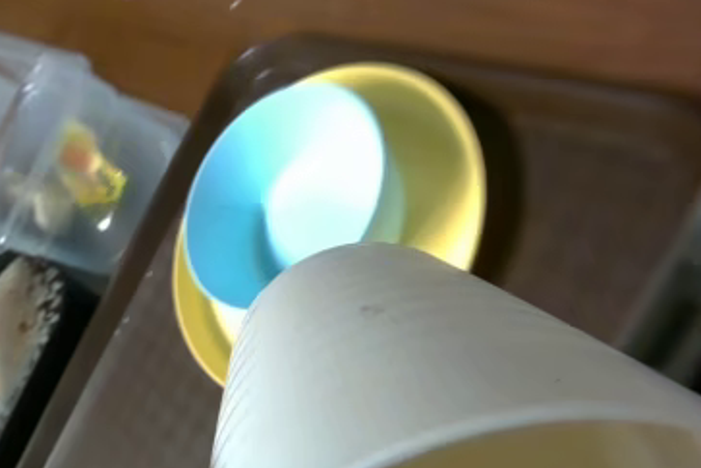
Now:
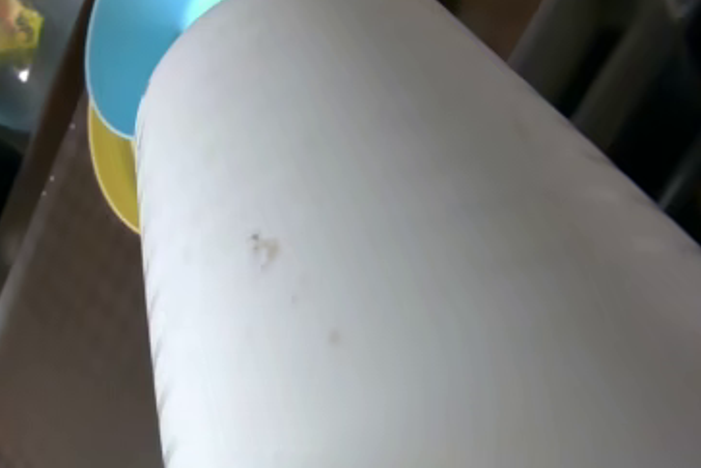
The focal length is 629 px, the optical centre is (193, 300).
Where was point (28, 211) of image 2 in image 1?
[100, 347]
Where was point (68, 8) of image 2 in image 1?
[150, 172]
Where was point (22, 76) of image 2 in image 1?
[101, 225]
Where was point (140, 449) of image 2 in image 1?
out of view
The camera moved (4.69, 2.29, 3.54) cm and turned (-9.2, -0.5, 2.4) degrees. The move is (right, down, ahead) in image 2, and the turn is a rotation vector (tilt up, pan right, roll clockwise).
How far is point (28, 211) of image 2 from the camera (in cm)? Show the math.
Same point in image 1: (100, 347)
Lens distortion: small
With the camera's turn undone = (100, 347) rotated by (9.2, 0.5, -2.4) degrees = (106, 250)
Parallax in x = 106 - 28 = 78 px
Pixels from centre = 106 - 193 = -87 px
Depth = (focal length * move right - pixels from centre * move ahead) / parallax = (629 * 4.69 - (-87) * 3.54) / 78 = (2950.01 - (-307.98)) / 78 = 3257.99 / 78 = 41.8 cm
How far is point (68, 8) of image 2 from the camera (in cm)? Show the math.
Same point in image 1: (150, 172)
Lens distortion: small
With the camera's turn undone = (150, 172) rotated by (9.2, 0.5, -2.4) degrees = (146, 64)
Parallax in x = 146 - 68 = 78 px
Pixels from centre = 146 - 193 = -47 px
Depth = (focal length * move right - pixels from centre * move ahead) / parallax = (629 * 4.69 - (-47) * 3.54) / 78 = (2950.01 - (-166.38)) / 78 = 3116.39 / 78 = 40.0 cm
